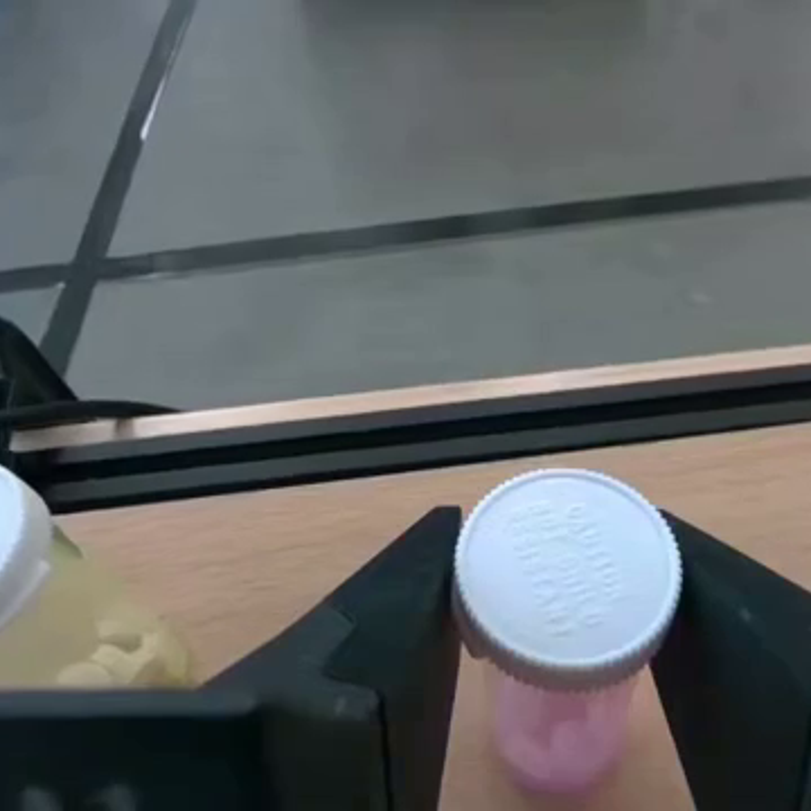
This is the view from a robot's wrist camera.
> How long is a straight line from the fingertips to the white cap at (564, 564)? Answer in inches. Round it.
Estimated at 1 in.
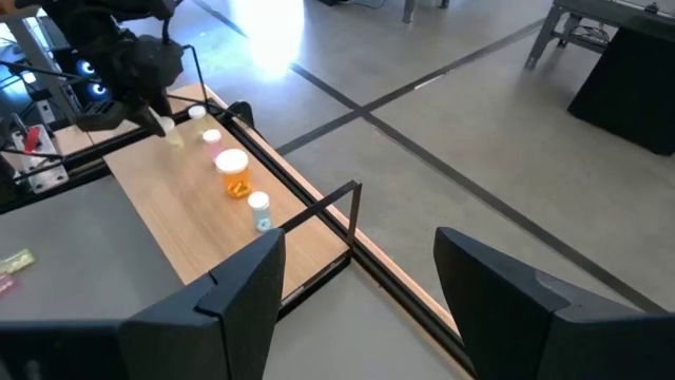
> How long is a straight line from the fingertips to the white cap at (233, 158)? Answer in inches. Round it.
Estimated at 17 in.
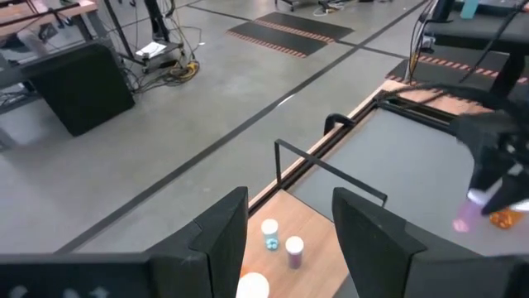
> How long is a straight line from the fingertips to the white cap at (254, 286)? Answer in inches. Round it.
Estimated at 12 in.
